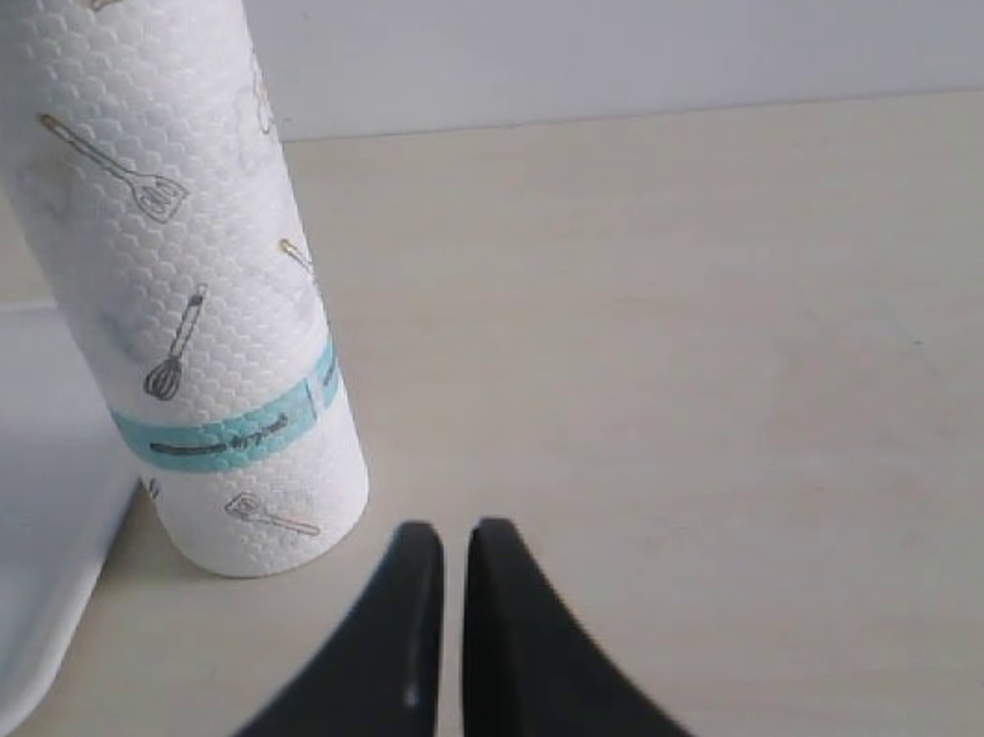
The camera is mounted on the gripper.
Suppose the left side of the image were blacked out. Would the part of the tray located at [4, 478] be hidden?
Yes

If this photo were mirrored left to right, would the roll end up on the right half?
Yes

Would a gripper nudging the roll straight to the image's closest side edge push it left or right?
Left

